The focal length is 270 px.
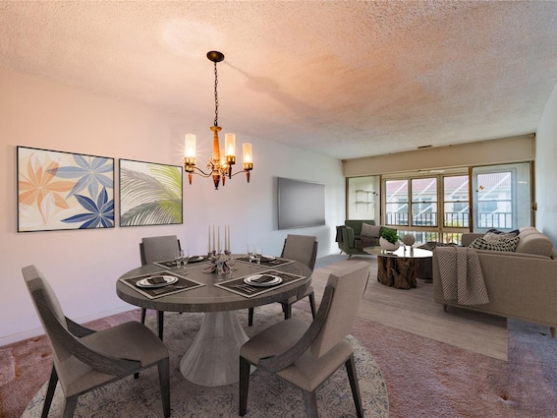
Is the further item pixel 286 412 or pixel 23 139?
pixel 23 139

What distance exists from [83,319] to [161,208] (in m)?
1.42

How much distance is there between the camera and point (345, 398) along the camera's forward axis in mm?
1682

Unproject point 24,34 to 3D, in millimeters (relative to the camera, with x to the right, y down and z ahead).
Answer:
(-1802, -1229, 1851)

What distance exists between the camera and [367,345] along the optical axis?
2.34 meters

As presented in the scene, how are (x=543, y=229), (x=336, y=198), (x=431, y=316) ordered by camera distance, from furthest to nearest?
(x=336, y=198) > (x=543, y=229) > (x=431, y=316)

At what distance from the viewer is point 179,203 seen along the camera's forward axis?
3523 mm

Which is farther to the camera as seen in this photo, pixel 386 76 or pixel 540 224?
pixel 540 224

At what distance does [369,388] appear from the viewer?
5.85ft

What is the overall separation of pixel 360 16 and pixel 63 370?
256 cm

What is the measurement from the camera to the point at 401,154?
6293mm

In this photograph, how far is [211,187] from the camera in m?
3.93

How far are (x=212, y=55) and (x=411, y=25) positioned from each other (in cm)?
143

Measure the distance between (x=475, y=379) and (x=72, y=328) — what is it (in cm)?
257

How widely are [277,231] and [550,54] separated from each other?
394cm

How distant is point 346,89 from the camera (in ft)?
9.44

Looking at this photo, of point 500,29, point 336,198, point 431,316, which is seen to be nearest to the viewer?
point 500,29

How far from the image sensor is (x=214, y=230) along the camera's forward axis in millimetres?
3823

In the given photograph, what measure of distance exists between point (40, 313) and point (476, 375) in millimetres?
2595

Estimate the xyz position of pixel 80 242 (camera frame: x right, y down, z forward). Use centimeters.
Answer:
(-205, 35, 273)

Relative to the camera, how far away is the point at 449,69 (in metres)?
2.52

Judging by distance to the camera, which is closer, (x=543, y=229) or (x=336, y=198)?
(x=543, y=229)

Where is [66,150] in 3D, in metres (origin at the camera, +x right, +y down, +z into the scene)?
(-2.12, -0.58, 2.63)
